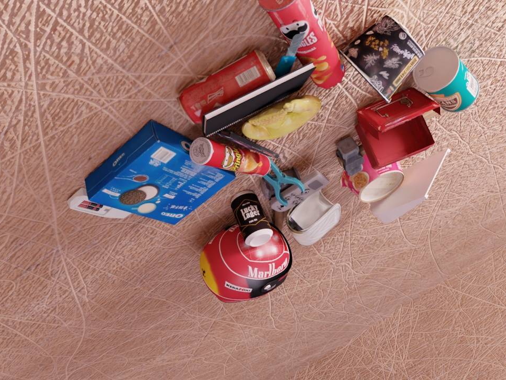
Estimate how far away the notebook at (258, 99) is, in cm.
85.9
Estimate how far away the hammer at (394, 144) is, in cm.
121.6
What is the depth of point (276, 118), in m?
0.92
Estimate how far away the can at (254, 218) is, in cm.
119.0
